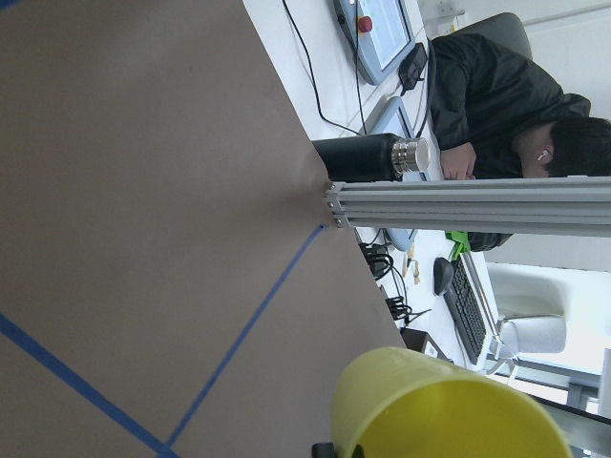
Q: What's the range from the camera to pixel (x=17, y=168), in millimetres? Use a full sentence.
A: Relative to the camera, pixel (x=17, y=168) sits at a depth of 339mm.
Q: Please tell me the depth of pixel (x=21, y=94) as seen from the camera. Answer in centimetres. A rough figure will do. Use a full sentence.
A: Measured from the camera, pixel (x=21, y=94) is 34cm away.
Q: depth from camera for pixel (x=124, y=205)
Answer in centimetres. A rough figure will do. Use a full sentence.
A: The distance between the lens and pixel (x=124, y=205) is 41cm.
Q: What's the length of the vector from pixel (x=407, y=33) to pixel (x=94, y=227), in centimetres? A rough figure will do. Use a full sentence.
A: The straight-line distance between pixel (x=407, y=33) and pixel (x=94, y=227) is 85cm.
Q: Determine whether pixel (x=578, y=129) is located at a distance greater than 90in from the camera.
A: no
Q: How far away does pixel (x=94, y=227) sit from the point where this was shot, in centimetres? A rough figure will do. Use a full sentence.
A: From the lens, pixel (x=94, y=227) is about 39cm away.
